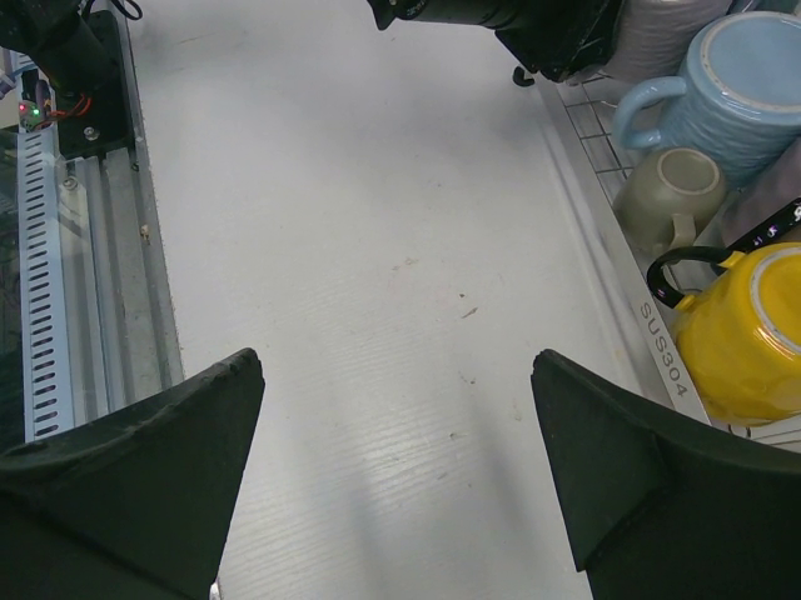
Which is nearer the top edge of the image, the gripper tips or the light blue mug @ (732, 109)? The light blue mug @ (732, 109) is nearer the top of the image than the gripper tips.
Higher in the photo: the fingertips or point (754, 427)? In the photo, the fingertips appear higher than point (754, 427).
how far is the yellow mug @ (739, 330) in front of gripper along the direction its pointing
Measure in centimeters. About 6.8cm, forward only.
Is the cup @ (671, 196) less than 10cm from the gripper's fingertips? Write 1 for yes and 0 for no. 0
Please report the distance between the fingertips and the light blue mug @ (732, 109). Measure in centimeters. The gap is 29.9cm.
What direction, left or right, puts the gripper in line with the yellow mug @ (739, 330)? Should be right.
